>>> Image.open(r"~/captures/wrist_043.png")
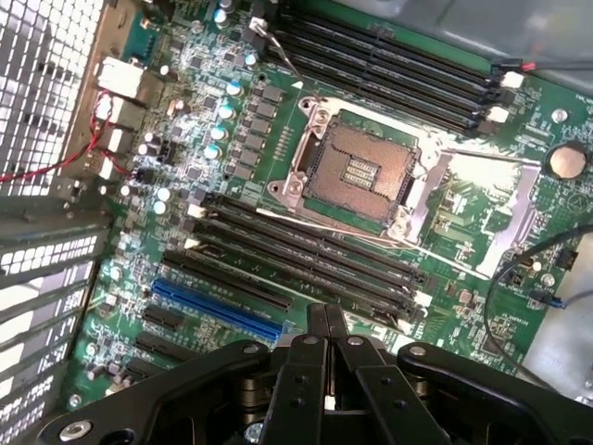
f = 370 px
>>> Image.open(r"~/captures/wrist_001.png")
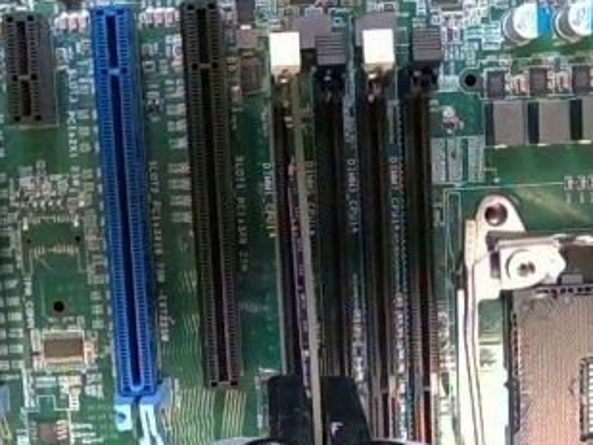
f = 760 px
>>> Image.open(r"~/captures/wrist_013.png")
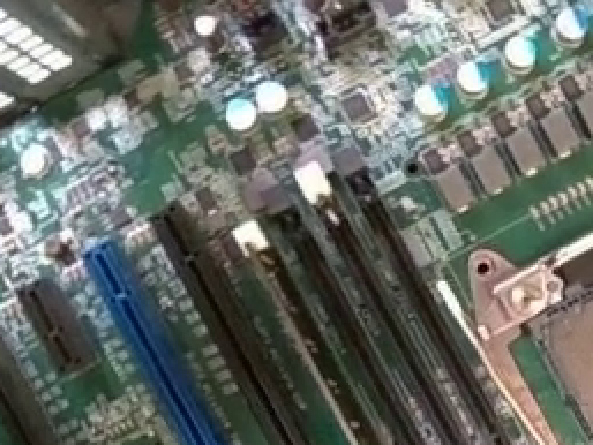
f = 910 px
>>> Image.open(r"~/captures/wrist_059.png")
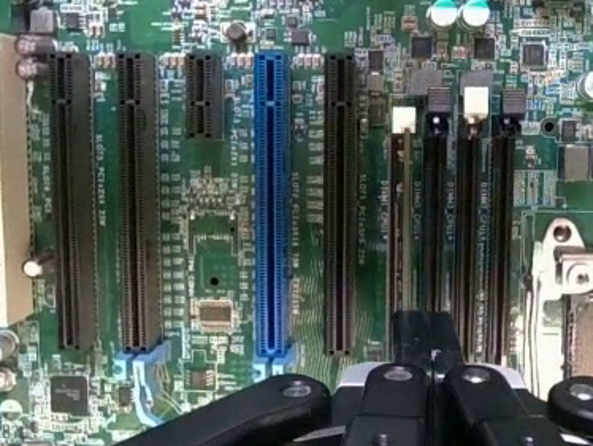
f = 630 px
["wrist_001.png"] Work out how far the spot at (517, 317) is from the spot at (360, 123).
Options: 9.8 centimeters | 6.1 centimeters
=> 6.1 centimeters
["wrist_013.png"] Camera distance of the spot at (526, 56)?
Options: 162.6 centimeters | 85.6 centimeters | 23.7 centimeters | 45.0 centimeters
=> 23.7 centimeters
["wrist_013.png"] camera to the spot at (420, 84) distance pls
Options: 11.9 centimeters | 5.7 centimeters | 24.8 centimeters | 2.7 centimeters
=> 24.8 centimeters
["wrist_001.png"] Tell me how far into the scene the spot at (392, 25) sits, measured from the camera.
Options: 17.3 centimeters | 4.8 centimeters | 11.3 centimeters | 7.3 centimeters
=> 17.3 centimeters
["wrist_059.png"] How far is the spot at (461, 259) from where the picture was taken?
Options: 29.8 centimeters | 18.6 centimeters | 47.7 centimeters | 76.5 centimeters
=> 18.6 centimeters
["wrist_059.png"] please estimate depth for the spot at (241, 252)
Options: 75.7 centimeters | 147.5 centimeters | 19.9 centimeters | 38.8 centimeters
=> 19.9 centimeters
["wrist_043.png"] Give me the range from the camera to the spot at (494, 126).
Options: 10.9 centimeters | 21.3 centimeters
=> 21.3 centimeters
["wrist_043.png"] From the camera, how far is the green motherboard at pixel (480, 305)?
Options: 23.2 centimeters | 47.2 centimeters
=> 23.2 centimeters
